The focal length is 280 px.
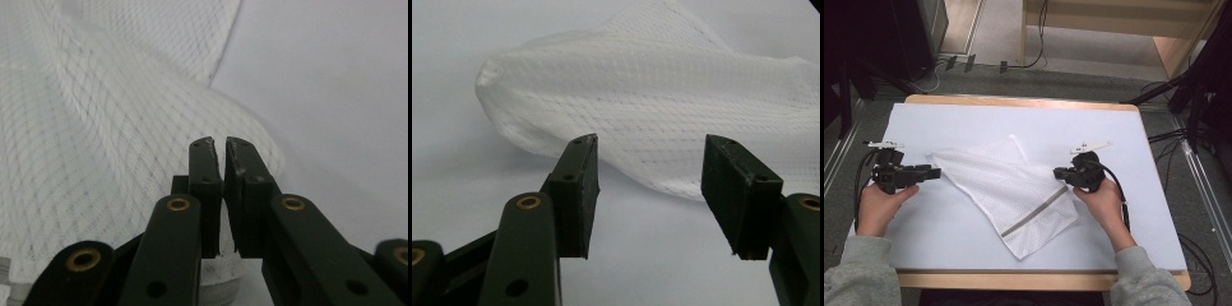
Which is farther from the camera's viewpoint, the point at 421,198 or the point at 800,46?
the point at 800,46

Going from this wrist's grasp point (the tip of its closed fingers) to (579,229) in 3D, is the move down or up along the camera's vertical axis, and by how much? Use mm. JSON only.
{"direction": "down", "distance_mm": 20}

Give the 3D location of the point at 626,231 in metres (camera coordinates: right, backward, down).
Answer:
(0.007, -0.170, 0.048)

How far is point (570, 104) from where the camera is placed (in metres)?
0.173

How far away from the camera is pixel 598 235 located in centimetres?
16.2

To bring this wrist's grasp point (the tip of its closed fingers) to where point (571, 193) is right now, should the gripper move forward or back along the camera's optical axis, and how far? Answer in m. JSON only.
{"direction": "back", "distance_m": 0.035}

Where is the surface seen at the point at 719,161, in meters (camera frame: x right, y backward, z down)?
(0.034, -0.090, 0.003)

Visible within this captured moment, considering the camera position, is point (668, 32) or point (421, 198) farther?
point (668, 32)

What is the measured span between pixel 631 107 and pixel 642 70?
0.027m

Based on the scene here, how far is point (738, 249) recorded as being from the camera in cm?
7.9

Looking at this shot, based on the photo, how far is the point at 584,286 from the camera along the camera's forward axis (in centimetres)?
14.8

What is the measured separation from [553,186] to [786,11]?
0.505 metres

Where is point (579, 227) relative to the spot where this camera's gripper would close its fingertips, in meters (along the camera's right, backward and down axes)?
(-0.023, 0.033, 0.019)

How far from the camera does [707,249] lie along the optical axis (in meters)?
0.185

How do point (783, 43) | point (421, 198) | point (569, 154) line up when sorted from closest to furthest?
point (569, 154) < point (421, 198) < point (783, 43)

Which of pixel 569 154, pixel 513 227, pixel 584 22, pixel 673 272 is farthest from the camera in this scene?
pixel 584 22

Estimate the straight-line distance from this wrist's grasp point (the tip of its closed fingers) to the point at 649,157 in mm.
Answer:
74

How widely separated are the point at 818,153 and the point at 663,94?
0.164 metres

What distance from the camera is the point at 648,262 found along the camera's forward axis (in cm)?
16.6

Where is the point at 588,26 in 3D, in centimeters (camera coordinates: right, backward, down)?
(-2.3, -23.4, -10.7)

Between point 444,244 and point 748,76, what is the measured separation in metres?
0.253

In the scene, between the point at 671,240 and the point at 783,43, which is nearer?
the point at 671,240

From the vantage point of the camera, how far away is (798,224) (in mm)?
63

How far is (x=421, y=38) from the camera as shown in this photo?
0.567 ft

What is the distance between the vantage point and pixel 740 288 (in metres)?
0.182

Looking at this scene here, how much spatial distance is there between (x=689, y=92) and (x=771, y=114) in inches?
3.53

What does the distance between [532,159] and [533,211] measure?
0.339ft
